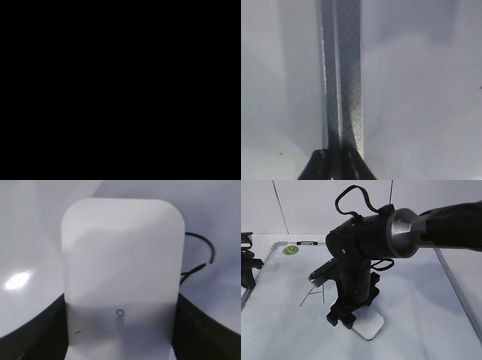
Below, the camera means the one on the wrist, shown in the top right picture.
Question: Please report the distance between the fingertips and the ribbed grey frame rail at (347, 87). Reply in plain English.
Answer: From the end effector fingertips to the ribbed grey frame rail at (347, 87) it is 3.8 cm.

